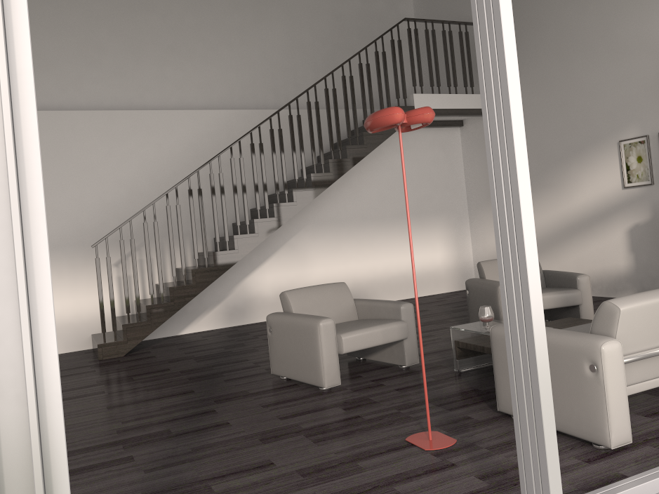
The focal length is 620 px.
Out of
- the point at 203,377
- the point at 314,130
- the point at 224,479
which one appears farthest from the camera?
the point at 314,130

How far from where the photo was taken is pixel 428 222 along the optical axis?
9960 millimetres

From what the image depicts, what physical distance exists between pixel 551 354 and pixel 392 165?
6.75 m

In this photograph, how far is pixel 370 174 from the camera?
955 cm

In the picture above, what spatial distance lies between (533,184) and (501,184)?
7056mm

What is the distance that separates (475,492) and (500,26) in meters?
1.92

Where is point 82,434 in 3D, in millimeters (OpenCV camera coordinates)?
(-1630, 1237, 4196)

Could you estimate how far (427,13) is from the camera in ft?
35.2

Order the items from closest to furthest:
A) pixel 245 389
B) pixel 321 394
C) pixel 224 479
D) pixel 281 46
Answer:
pixel 224 479, pixel 321 394, pixel 245 389, pixel 281 46

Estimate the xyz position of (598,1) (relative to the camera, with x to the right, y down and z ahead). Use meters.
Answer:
(3.31, -3.03, 7.48)

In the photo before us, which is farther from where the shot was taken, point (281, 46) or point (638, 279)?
point (281, 46)

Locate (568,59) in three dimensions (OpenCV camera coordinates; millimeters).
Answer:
(3137, -2459, 8000)

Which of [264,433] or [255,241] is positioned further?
[255,241]

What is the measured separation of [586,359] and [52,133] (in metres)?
6.91

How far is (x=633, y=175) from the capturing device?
731cm

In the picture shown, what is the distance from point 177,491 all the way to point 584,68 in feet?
23.2

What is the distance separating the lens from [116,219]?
8.01m

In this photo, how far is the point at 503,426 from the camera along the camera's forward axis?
11.5ft

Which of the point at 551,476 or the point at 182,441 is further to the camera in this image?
the point at 182,441

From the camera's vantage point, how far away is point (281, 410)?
4277 millimetres

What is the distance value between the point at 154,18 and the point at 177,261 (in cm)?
377

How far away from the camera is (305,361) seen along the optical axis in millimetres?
4781

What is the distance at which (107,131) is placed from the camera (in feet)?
26.2
